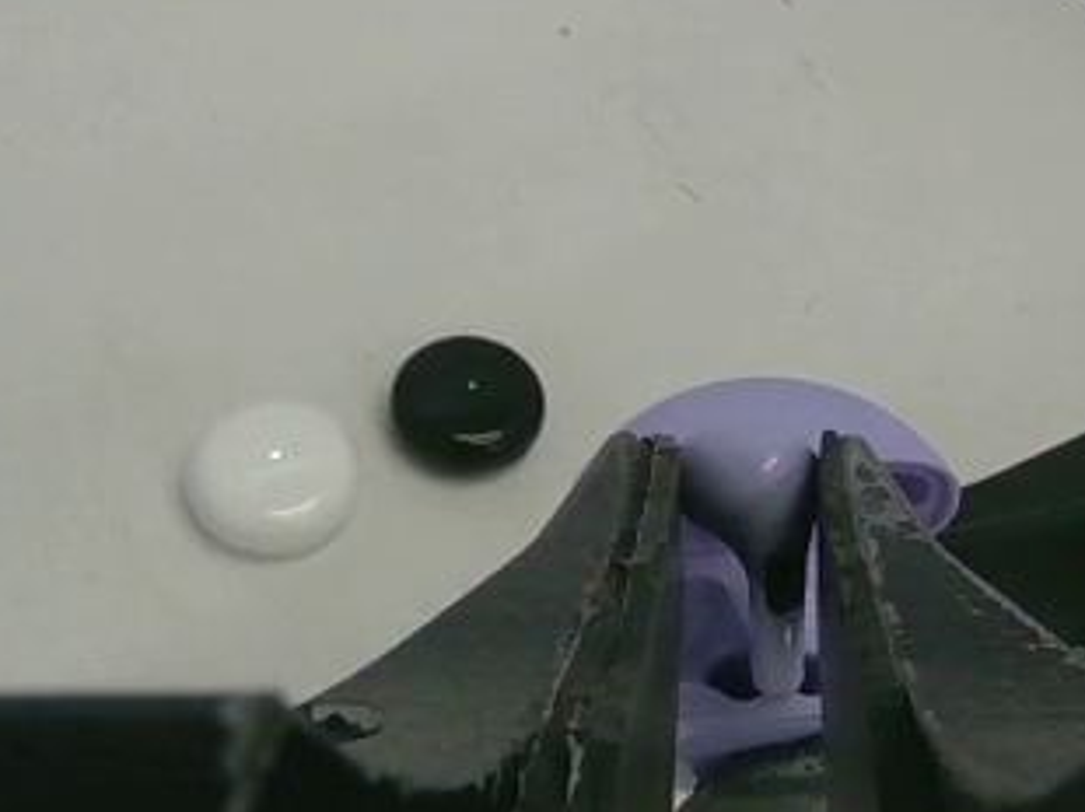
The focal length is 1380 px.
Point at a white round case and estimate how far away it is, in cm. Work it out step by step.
Position in the image: (267, 481)
Opposite edges: (183, 481), (355, 481)
Size in pixels = 355 - 183 = 172 px
Actual size: about 4.8 cm
Distance from the camera = focal length * actual size / size in pixels = 1380 * 4.8 / 172 = 38.5 cm
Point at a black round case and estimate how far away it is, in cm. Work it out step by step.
Position in the image: (470, 400)
Opposite edges: (390, 407), (544, 407)
Size in pixels = 544 - 390 = 154 px
Actual size: about 4.8 cm
Distance from the camera = focal length * actual size / size in pixels = 1380 * 4.8 / 154 = 43.0 cm
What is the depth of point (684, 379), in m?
0.485
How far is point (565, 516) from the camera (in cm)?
11.7
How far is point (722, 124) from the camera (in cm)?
58.2
